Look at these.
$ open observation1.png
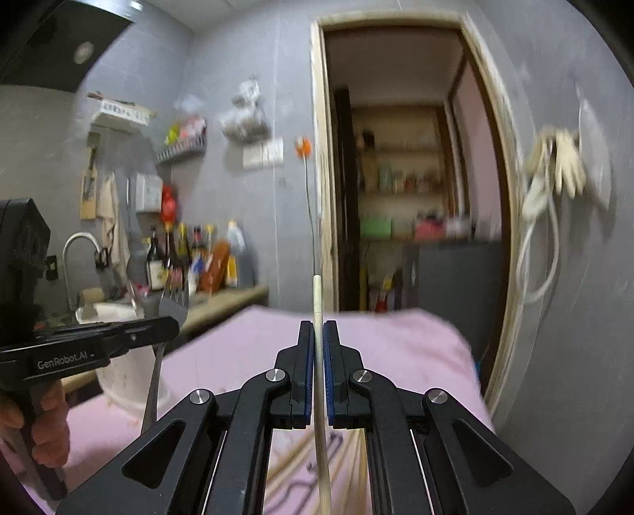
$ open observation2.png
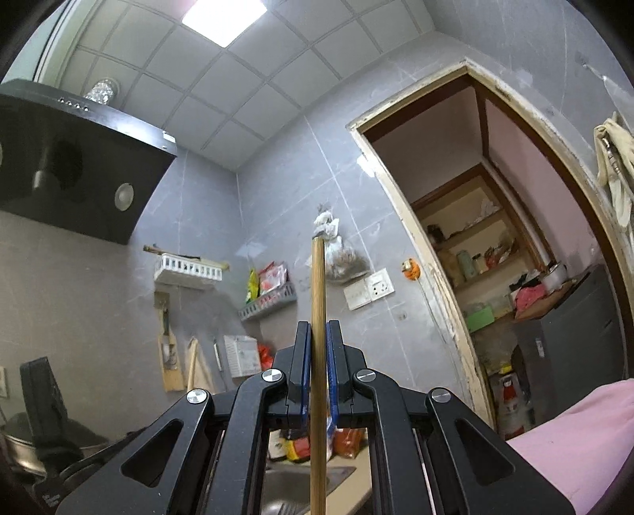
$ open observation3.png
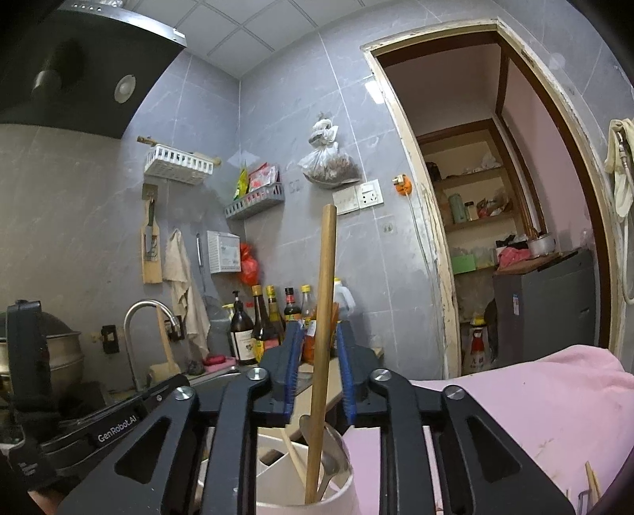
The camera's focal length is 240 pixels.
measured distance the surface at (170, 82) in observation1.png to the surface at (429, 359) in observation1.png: 153.5 cm
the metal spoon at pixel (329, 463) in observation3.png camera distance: 10.5 cm
